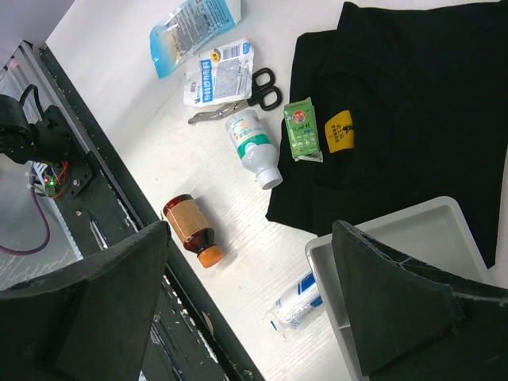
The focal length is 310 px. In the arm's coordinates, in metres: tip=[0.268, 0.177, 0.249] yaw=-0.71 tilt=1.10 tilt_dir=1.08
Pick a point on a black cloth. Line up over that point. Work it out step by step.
Black cloth: at (418, 77)
Spot straight below the gripper: (317, 234)
Offset right in the picture ≈ 0.106 m
Offset up in the picture ≈ 0.165 m
Picture right, in the arm's axes = (cos(yaw), sin(yaw)) = (cos(-0.71), sin(-0.71)) = (0.758, -0.652)
Picture up, in the arm's axes = (-sin(yaw), cos(yaw)) = (0.652, 0.758)
Move = offset right × picture right + offset up × picture up = 0.106 × (0.758, -0.652) + 0.165 × (0.652, 0.758) = (0.188, 0.056) m
New position = tip + move = (0.268, 0.177) + (0.188, 0.056) = (0.456, 0.233) m
Length of the move = √(0.188² + 0.056²) = 0.196 m
Lined up to begin with (within 0.02 m)? 0.196 ≥ 0.02, so no
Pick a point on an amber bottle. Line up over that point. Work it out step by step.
Amber bottle: at (193, 229)
Spot straight below the gripper: (317, 234)
Offset right in the picture ≈ -0.163 m
Offset up in the picture ≈ 0.009 m
Picture right, in the arm's axes = (cos(yaw), sin(yaw)) = (cos(-0.71), sin(-0.71)) = (0.758, -0.652)
Picture up, in the arm's axes = (-sin(yaw), cos(yaw)) = (0.652, 0.758)
Move = offset right × picture right + offset up × picture up = -0.163 × (0.758, -0.652) + 0.009 × (0.652, 0.758) = (-0.118, 0.113) m
New position = tip + move = (0.268, 0.177) + (-0.118, 0.113) = (0.150, 0.290) m
Length of the move = √((-0.118)² + 0.113²) = 0.163 m
Lined up to begin with (within 0.02 m)? 0.163 ≥ 0.02, so no
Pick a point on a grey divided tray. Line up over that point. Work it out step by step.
Grey divided tray: at (429, 230)
Spot straight below the gripper: (317, 234)
Offset right in the picture ≈ 0.104 m
Offset up in the picture ≈ 0.005 m
Picture right, in the arm's axes = (cos(yaw), sin(yaw)) = (cos(-0.71), sin(-0.71)) = (0.758, -0.652)
Picture up, in the arm's axes = (-sin(yaw), cos(yaw)) = (0.652, 0.758)
Move = offset right × picture right + offset up × picture up = 0.104 × (0.758, -0.652) + 0.005 × (0.652, 0.758) = (0.082, -0.064) m
New position = tip + move = (0.268, 0.177) + (0.082, -0.064) = (0.350, 0.113) m
Length of the move = √(0.082² + (-0.064)²) = 0.104 m
Lined up to begin with (within 0.02 m)? 0.104 ≥ 0.02, so no
